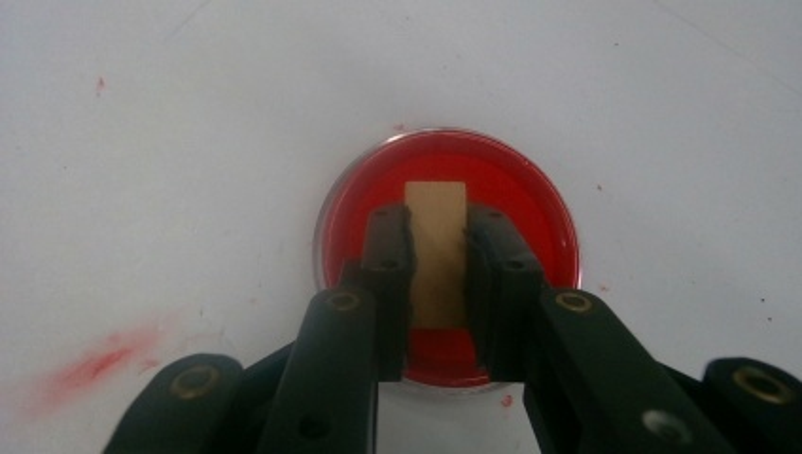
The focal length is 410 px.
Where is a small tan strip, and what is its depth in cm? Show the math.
Position in the image: (435, 222)
Endpoints: (435, 182), (435, 328)
Size in pixels = 328 - 182 = 146 px
Real size: about 3.5 cm
Distance = focal length * real size / size in pixels = 410 * 3.5 / 146 = 9.8 cm
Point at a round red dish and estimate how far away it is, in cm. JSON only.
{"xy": [439, 157], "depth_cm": 12.7}
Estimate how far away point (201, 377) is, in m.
0.06
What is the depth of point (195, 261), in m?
0.12
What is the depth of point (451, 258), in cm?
9.8
